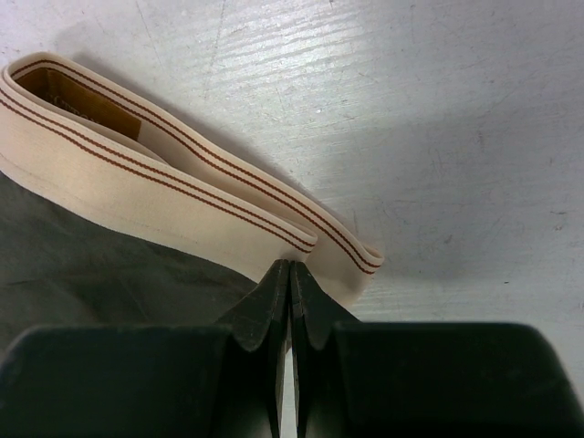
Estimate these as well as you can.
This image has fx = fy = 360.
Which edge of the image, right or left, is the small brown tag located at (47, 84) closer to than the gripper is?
left
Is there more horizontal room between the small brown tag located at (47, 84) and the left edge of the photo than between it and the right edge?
no
